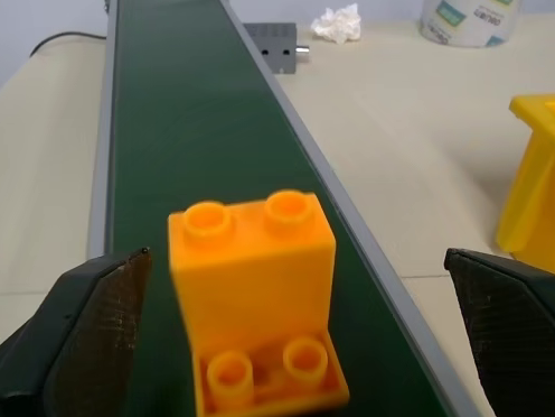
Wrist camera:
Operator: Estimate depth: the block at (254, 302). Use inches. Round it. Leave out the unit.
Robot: 4
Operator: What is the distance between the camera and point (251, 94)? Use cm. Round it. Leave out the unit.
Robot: 23
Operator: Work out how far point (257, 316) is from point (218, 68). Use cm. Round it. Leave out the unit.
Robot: 19
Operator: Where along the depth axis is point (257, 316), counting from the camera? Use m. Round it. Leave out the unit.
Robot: 0.10
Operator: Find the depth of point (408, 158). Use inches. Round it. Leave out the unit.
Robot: 12
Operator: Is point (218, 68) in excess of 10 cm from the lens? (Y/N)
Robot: Y
